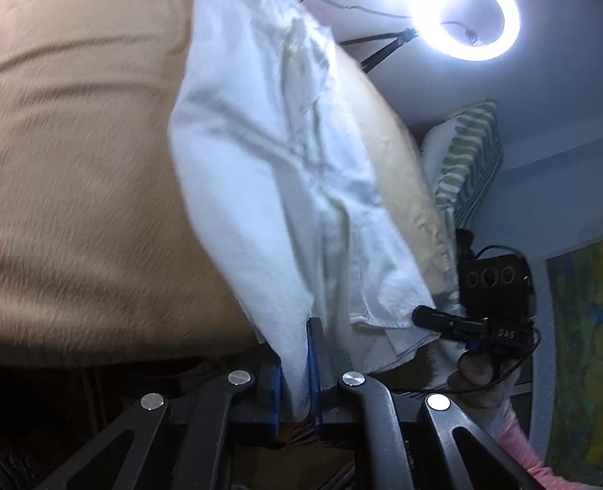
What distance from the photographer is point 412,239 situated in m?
0.470

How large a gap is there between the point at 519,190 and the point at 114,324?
176.9cm

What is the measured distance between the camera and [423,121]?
970 mm

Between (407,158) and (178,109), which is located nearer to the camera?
(178,109)

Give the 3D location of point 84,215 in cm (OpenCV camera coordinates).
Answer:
(-9.8, -1.4, 9.9)

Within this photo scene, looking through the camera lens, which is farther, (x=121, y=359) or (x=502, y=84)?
(x=502, y=84)

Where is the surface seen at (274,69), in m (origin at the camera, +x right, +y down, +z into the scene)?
(-0.024, -0.164, 0.224)

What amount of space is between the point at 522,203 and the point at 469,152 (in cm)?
74.4

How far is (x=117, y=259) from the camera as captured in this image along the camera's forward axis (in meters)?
0.109

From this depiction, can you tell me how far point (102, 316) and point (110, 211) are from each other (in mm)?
49

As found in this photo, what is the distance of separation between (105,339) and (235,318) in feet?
0.252

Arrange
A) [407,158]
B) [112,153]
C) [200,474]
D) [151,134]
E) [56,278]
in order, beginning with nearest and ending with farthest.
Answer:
1. [200,474]
2. [56,278]
3. [112,153]
4. [151,134]
5. [407,158]

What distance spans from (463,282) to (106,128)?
0.366 metres

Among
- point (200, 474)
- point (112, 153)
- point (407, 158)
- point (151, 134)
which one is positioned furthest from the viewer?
point (407, 158)

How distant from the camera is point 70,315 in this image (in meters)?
0.085

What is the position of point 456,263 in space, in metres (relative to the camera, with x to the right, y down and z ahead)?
(0.547, 0.062, 0.878)

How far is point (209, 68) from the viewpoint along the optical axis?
15.8cm

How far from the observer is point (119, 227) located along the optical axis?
11.2cm

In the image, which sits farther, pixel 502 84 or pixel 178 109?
pixel 502 84

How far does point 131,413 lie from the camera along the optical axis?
53 mm

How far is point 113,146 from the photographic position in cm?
11.5

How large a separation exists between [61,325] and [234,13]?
0.293 metres

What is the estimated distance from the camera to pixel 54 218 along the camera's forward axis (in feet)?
0.288
